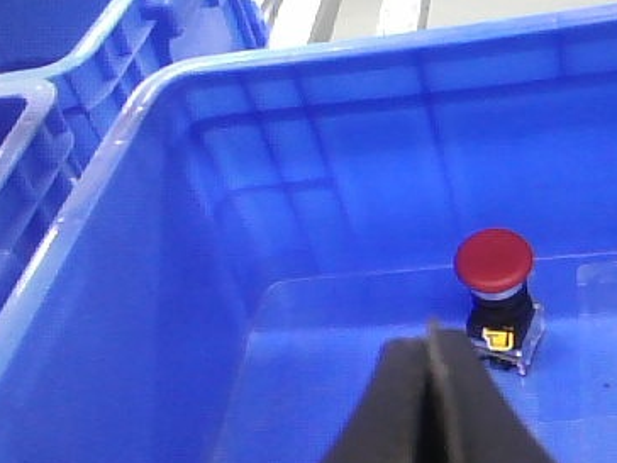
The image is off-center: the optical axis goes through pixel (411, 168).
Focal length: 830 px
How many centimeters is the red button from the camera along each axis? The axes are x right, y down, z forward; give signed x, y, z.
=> (4.0, 4.4, 40.6)
